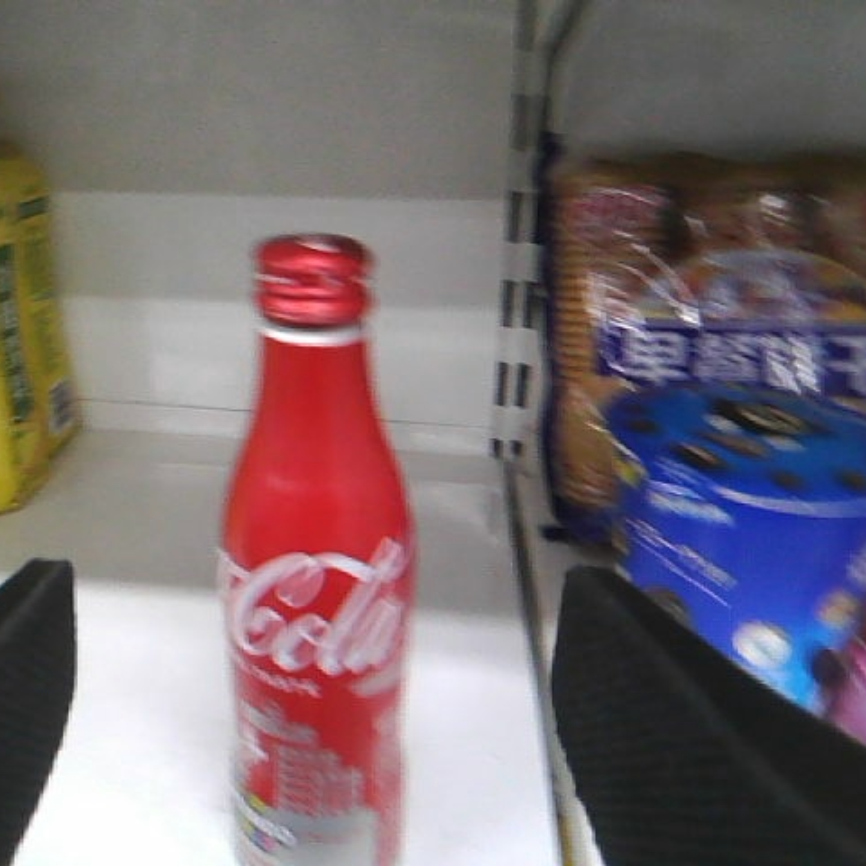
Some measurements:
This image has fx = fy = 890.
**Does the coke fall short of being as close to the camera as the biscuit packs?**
no

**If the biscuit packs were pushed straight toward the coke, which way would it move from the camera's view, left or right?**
left

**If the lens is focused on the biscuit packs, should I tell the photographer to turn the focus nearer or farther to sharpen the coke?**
nearer

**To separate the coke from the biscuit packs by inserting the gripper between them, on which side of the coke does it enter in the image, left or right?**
right

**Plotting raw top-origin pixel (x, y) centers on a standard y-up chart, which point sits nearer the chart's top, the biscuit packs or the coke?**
the coke

